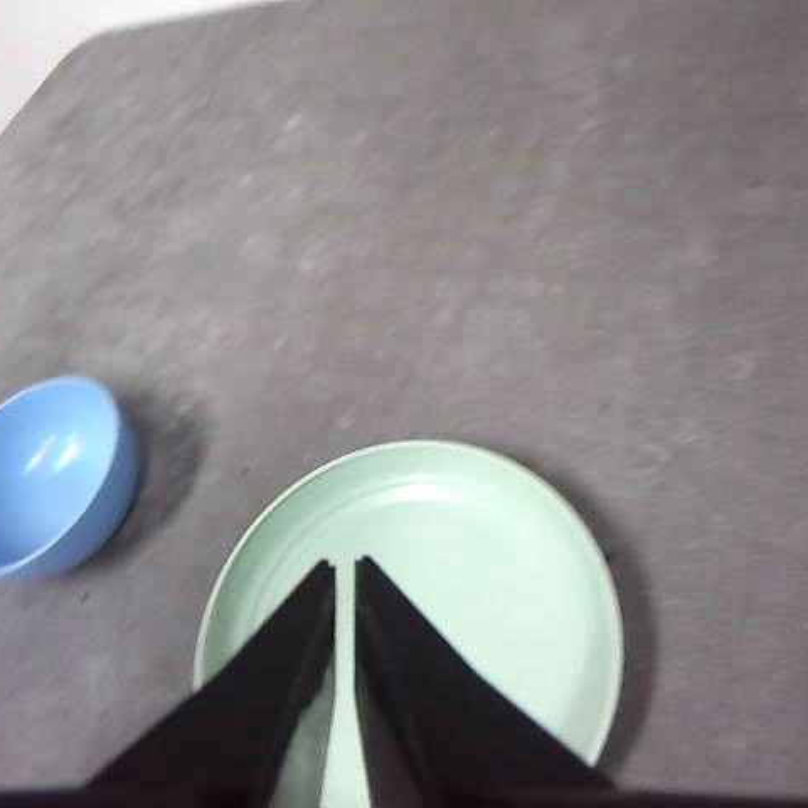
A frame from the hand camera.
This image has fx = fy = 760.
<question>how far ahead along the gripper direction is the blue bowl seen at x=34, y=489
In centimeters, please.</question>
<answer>34.9</answer>
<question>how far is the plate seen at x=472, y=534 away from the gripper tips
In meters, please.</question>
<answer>0.267</answer>
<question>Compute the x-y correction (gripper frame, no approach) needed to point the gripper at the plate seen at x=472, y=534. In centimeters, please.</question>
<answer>6.5 to the right, 12.7 down</answer>
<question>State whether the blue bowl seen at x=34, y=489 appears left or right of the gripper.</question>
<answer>left</answer>
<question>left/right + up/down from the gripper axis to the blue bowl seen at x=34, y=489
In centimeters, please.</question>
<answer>20.5 to the left, 16.6 down</answer>
